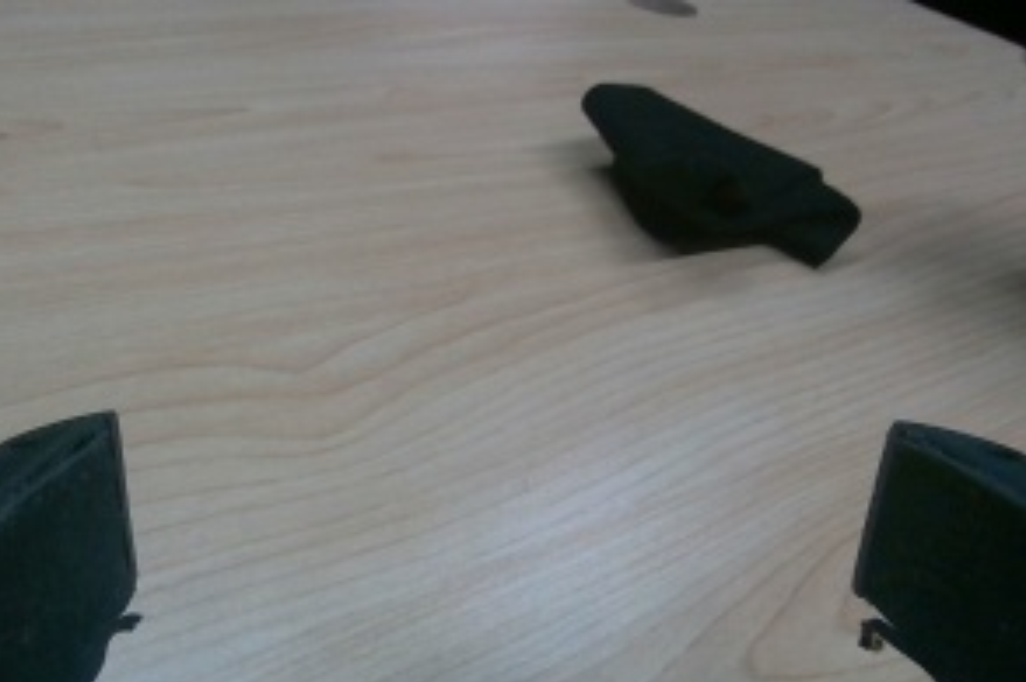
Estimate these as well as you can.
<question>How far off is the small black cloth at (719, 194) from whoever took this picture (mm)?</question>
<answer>~248 millimetres.</answer>
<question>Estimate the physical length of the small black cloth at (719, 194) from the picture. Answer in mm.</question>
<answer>~92 millimetres.</answer>
